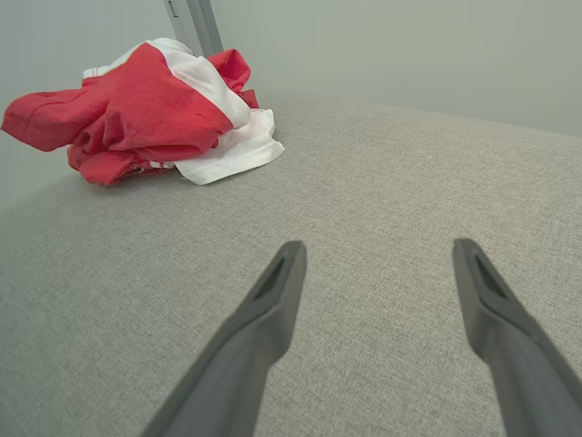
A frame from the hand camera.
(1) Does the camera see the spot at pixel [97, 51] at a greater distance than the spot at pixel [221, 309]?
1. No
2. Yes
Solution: 2
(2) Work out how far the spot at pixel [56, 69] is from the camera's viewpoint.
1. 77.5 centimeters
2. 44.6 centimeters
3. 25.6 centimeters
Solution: 1
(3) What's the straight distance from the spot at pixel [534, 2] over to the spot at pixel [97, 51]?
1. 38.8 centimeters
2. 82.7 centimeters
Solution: 2
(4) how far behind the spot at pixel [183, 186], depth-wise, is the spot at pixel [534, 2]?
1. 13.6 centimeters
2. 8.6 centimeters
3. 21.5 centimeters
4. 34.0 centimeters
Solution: 1
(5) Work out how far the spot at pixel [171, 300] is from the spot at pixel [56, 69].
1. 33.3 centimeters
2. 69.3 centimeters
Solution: 2
